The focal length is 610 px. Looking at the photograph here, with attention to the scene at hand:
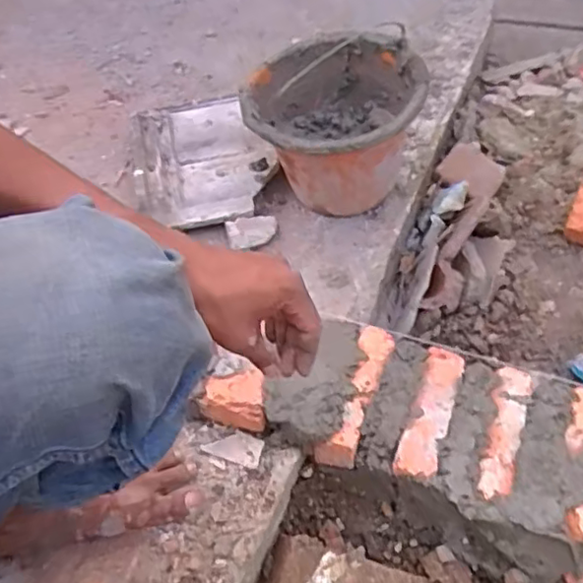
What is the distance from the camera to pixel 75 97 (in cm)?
114.8

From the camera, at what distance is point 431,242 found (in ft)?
3.045

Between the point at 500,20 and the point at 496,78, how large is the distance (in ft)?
1.227

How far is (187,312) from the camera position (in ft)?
1.032

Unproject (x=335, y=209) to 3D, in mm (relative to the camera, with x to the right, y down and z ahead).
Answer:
(63, -118, 880)

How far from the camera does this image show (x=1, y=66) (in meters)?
1.236

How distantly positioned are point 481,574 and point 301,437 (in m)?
0.226

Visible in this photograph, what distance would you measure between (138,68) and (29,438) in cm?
106.9

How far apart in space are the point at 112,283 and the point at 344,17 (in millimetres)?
1183

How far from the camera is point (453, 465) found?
602mm

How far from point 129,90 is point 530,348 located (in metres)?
0.830

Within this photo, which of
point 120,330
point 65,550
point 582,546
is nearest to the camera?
point 120,330

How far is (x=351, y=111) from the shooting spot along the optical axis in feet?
2.974

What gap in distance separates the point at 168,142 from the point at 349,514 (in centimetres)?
61.6

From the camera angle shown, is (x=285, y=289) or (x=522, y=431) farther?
(x=522, y=431)

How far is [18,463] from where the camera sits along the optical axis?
0.934ft

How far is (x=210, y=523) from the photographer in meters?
0.624

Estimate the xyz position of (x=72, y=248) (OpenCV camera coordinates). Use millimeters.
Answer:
(-95, -19, 266)

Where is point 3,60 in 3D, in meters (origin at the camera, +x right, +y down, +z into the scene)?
(-0.585, -0.469, 1.247)

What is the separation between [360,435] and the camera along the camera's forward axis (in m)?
0.635

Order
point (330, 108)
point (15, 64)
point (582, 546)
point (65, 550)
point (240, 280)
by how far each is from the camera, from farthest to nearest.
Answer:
point (15, 64) > point (330, 108) > point (65, 550) > point (582, 546) > point (240, 280)

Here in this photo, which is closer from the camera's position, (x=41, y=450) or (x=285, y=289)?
(x=41, y=450)

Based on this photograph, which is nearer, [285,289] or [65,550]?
[285,289]
